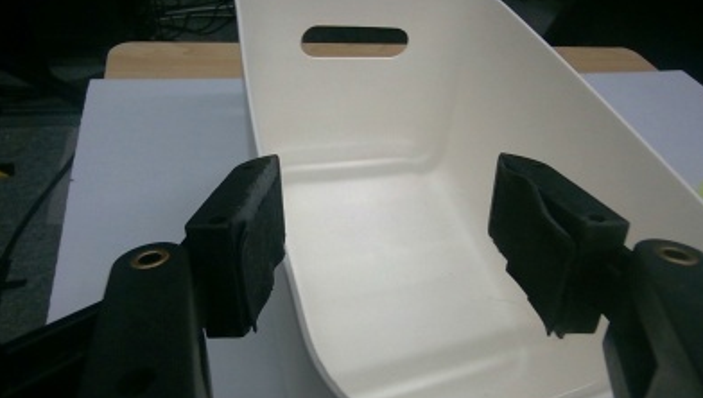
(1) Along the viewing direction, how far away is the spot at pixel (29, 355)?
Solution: Approx. 2.6 inches
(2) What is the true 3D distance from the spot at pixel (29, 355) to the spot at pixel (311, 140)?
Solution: Approx. 11.1 inches
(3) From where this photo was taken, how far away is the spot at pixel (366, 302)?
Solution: Approx. 10.4 inches
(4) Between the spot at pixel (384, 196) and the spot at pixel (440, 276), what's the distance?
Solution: Approx. 3.2 inches
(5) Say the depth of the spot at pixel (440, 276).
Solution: Approx. 11.2 inches
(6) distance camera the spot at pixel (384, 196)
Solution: Approx. 12.9 inches
